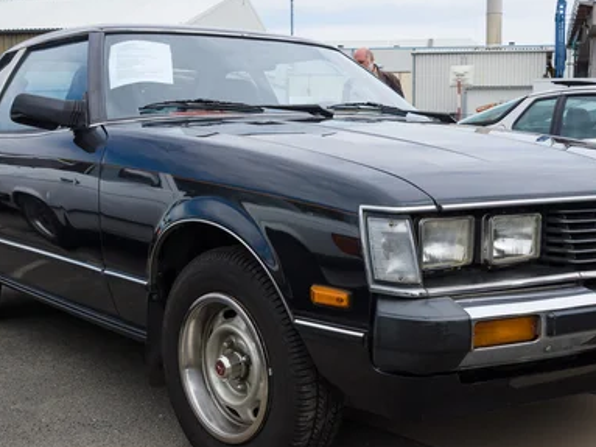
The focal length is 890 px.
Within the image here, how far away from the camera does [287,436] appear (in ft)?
8.48

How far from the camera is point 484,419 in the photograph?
331 centimetres

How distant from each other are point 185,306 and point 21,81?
84.2 inches

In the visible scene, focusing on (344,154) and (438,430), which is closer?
(344,154)

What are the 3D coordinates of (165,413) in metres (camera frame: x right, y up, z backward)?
(-0.52, -0.75, -3.51)

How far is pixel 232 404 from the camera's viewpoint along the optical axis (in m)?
2.87

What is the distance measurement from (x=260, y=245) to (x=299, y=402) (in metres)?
0.46

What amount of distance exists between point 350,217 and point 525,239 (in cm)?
51

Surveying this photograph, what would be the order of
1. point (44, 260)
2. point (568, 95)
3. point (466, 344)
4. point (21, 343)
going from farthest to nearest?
point (568, 95) > point (21, 343) > point (44, 260) > point (466, 344)

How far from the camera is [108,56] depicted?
12.2 feet

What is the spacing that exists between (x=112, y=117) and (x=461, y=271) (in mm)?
1728

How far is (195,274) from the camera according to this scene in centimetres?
283

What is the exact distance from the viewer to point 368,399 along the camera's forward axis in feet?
7.74

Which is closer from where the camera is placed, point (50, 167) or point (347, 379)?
point (347, 379)

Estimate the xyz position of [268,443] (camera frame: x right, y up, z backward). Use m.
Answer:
(-0.09, -0.66, -2.65)

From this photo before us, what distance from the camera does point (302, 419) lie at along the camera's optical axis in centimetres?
253

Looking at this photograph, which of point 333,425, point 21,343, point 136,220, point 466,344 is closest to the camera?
point 466,344

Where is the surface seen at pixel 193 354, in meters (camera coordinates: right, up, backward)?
(-0.35, -0.43, -2.96)

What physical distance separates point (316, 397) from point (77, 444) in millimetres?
1117

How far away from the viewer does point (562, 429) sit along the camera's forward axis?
3197mm

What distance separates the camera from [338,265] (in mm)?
2334

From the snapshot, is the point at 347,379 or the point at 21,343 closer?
the point at 347,379

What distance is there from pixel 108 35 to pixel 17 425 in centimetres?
162
